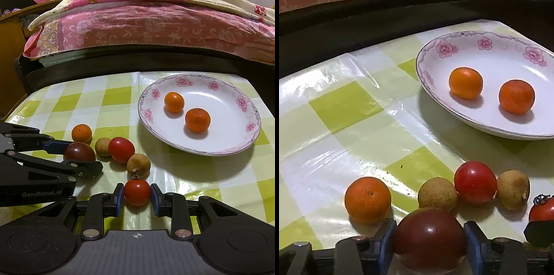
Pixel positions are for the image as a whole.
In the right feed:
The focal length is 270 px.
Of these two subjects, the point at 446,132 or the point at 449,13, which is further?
the point at 449,13

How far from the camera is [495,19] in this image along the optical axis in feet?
1.382

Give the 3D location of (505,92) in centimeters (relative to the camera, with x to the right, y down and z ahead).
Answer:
(8.2, -4.3, 23.5)

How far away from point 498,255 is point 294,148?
0.181 m

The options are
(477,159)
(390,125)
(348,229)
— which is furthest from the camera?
(390,125)

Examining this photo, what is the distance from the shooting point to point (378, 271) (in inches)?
3.93

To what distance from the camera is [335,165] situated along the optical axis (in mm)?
201

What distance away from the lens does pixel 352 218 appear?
17.1cm

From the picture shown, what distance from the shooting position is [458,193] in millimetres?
174

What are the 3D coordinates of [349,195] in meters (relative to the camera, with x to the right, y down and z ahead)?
(-0.042, 0.035, 0.160)

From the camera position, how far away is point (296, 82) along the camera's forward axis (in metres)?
0.267

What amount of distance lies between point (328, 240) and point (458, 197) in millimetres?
95

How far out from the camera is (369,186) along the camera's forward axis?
163mm

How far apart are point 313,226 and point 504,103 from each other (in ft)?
0.629

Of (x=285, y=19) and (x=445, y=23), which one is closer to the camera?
(x=285, y=19)

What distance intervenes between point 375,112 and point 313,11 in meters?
0.150

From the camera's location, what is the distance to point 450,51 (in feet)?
0.971
